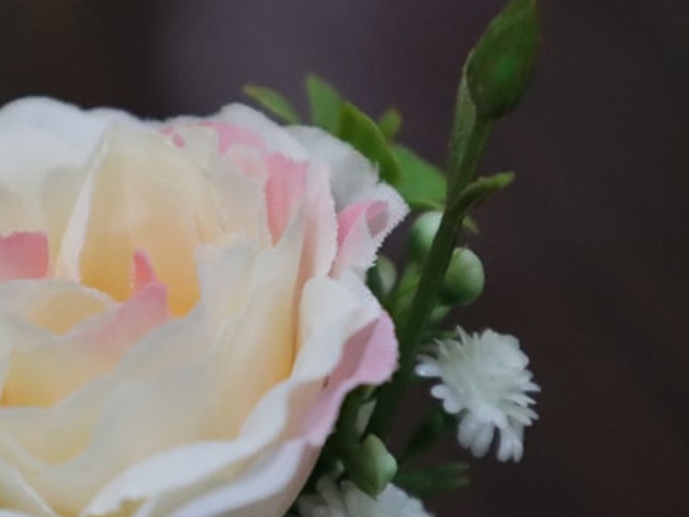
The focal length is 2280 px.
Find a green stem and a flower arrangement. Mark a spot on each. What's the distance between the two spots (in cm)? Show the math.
Green stem: pixel (438, 255), depth ≈ 28.0 cm
Flower arrangement: pixel (177, 358), depth ≈ 26.0 cm
Difference across the image ≈ 3.4 cm
Depth difference = 28.0 - 26.0 = 2.0 cm
Straight-line distance = √(difference across the image² + depth difference²) = √(3.4² + 2.0²) = 3.9 cm
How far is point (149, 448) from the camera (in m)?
0.262
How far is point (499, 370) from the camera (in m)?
0.292
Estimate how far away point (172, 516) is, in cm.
25.4
